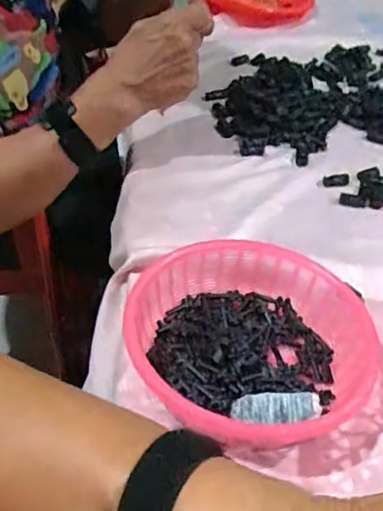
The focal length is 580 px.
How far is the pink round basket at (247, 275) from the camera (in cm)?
42.1
